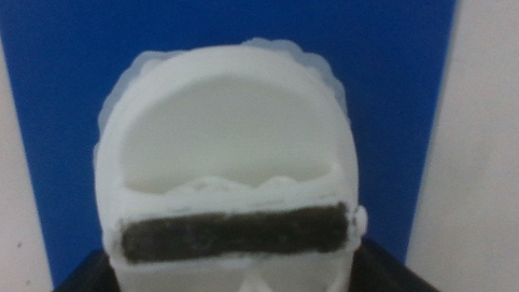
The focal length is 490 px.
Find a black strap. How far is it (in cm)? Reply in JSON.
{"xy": [233, 233], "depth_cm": 9.1}
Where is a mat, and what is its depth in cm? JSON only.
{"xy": [50, 94], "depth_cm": 11.5}
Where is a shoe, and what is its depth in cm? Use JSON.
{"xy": [227, 191], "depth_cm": 9.4}
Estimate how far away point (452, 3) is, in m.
0.103
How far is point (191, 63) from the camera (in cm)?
9.8
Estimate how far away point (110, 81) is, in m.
0.112
